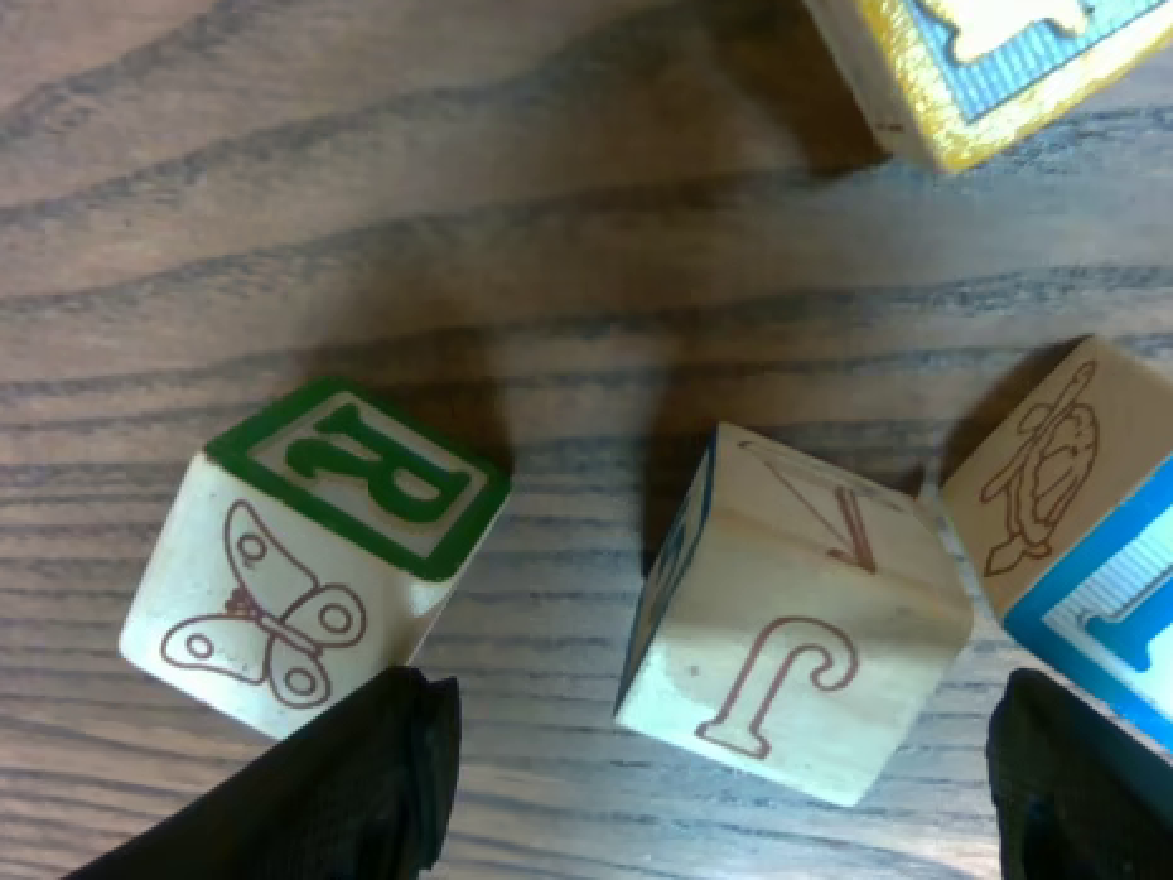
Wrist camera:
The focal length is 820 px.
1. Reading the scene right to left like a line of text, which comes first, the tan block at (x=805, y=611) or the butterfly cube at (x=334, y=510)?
The tan block.
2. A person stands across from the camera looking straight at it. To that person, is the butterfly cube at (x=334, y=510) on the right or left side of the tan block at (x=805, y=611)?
Right.
